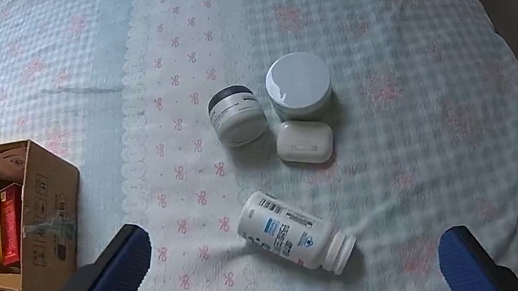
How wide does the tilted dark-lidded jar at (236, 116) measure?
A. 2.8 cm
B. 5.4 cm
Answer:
B.
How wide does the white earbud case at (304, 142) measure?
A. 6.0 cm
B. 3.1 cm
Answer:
A.
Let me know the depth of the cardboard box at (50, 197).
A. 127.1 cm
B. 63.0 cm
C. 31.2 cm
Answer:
C.
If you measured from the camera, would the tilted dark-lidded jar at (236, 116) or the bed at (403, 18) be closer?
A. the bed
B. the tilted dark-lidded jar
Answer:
B.
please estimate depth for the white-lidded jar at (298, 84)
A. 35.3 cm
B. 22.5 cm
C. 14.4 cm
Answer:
A.
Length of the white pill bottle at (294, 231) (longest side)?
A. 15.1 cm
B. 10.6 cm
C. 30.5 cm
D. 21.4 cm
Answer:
B.
